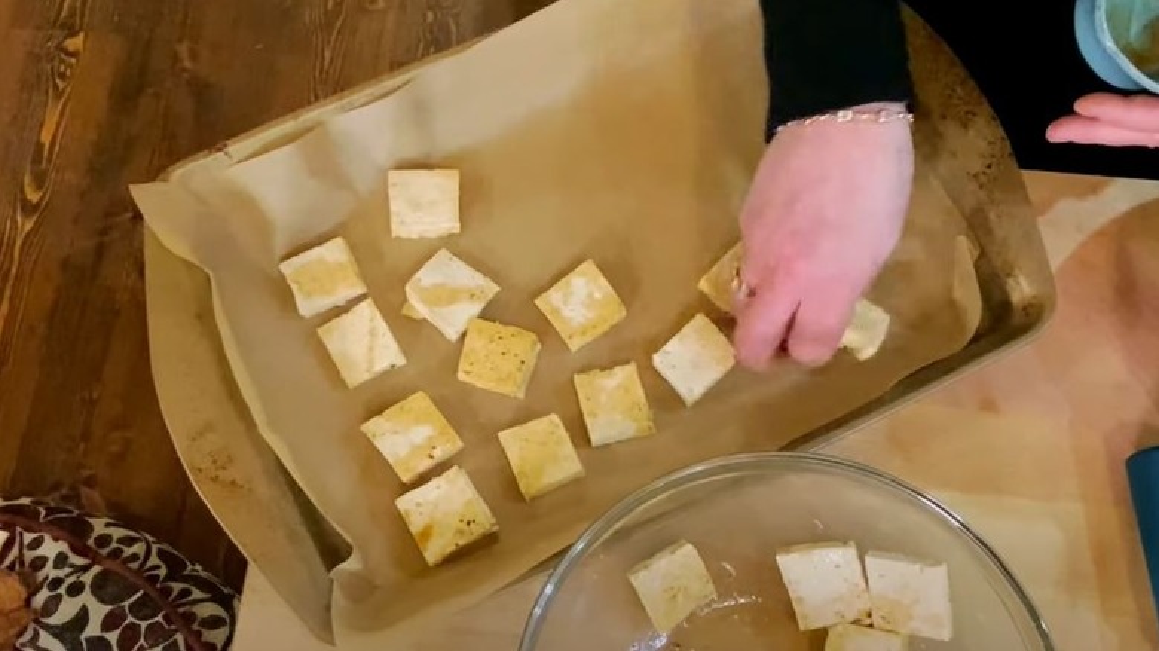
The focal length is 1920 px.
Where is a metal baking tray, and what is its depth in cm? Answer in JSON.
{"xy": [308, 534], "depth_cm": 93.2}
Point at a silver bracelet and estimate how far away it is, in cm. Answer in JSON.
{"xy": [852, 118], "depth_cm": 87.8}
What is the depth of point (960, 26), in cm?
104.5
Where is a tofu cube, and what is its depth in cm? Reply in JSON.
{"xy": [446, 515], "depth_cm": 94.4}
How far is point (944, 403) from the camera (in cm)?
93.4
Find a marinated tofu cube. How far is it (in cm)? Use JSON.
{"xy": [413, 436], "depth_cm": 95.3}
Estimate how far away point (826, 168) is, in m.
0.874
